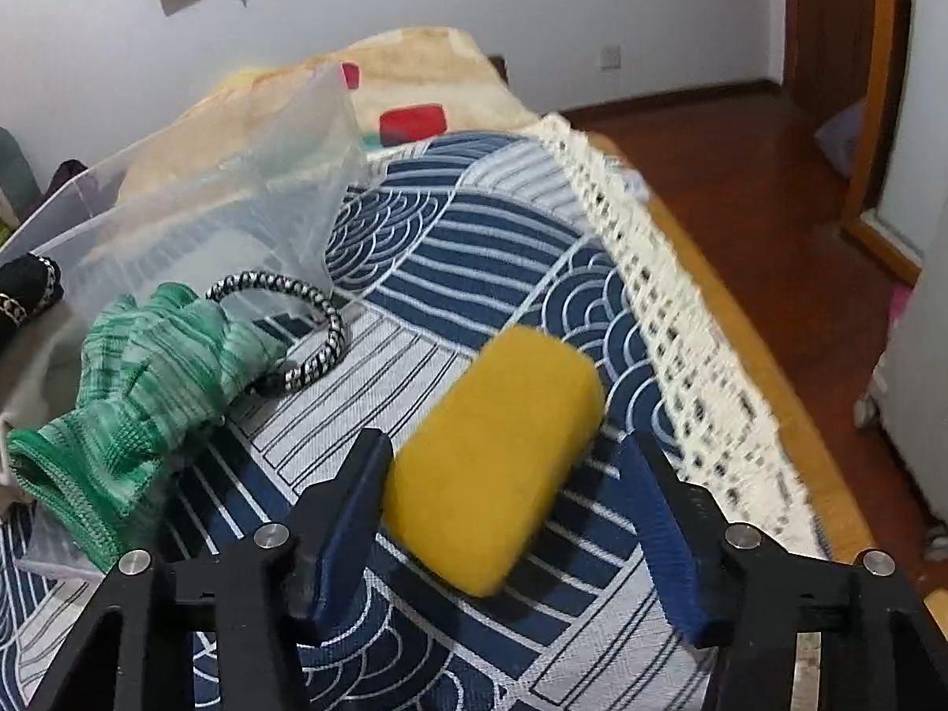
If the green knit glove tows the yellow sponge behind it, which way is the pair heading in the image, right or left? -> Left.
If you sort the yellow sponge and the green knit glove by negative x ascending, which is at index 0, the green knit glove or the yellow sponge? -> The yellow sponge.
